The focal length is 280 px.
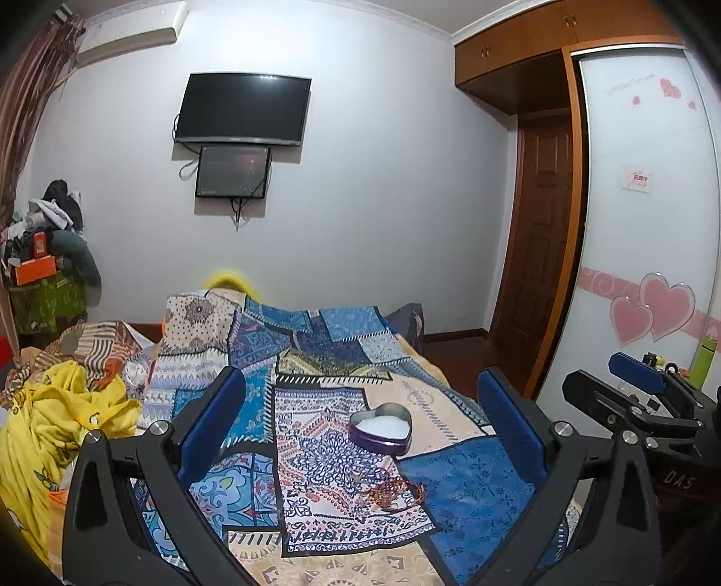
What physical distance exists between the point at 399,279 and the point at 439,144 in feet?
3.297

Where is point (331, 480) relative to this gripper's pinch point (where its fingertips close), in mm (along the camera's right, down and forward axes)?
(-37, 201, 156)

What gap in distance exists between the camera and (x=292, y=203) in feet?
4.871

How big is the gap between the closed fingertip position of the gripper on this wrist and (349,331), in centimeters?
80.3

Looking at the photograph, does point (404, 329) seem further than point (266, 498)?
Yes

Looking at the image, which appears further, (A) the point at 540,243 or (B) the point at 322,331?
(A) the point at 540,243

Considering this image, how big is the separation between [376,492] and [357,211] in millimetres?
1539

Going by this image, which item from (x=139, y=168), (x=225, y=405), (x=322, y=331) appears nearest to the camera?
(x=225, y=405)

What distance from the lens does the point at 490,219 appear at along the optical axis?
6.698 ft

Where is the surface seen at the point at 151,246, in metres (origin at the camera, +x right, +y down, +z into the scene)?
(-1.196, -0.254, 1.232)

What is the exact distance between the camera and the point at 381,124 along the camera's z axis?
1.520 m

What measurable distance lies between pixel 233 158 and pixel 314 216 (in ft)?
1.889

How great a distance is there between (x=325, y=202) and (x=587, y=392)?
1592mm

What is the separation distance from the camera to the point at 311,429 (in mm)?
389

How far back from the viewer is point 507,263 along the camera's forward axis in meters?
2.085

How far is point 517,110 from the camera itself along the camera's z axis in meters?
1.666

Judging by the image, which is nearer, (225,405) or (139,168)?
(225,405)

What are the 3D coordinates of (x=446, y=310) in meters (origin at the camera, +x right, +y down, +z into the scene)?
(0.673, 0.156, 2.124)

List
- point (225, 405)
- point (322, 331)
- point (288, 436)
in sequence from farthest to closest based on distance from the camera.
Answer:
1. point (322, 331)
2. point (288, 436)
3. point (225, 405)

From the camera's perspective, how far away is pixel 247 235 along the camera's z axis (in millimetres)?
1443

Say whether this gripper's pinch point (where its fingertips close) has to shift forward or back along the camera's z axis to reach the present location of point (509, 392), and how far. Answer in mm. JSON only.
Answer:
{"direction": "back", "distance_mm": 39}

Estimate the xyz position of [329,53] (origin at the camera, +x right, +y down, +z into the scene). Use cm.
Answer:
(-20.1, -148.8, 125.3)

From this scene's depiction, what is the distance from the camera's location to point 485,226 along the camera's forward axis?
203.9 cm

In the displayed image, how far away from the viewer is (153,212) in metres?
1.190

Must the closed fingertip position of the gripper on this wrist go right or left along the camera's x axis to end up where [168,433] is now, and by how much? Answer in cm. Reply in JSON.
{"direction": "left", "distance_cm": 6.0}

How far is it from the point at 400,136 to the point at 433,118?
0.331 m

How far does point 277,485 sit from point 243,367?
1.236ft
